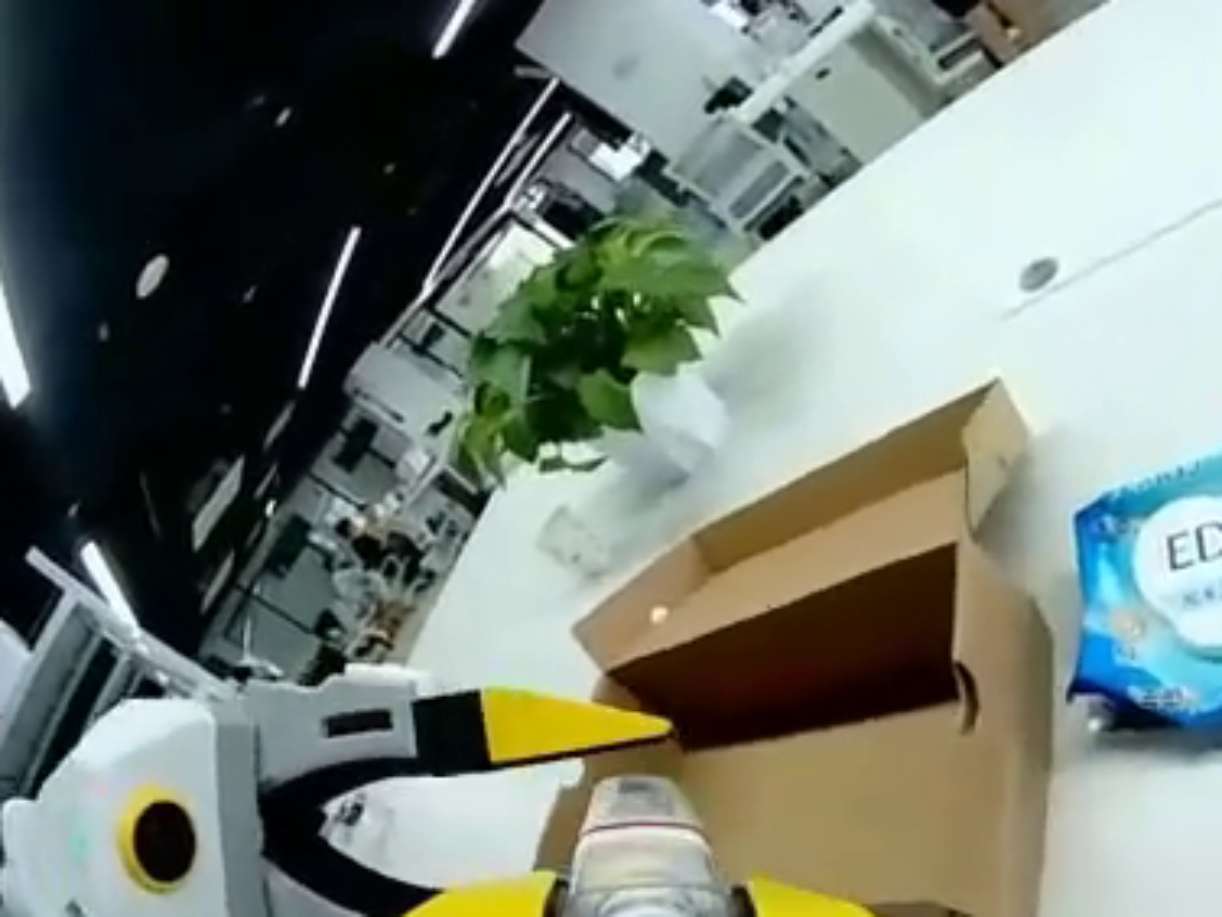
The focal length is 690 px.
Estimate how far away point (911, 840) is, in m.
0.302
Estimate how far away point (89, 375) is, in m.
2.527
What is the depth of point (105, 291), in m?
2.275
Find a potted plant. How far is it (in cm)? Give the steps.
Location: (583, 359)
Edge pixels: (477, 341), (697, 358)
Apparent span = sqrt((697 - 477)**2 + (358 - 341)**2) = 221 px
Real span ~ 24.0 cm
Depth = focal length * real span / apparent span = 690 * 24.0 / 221 = 74.9 cm
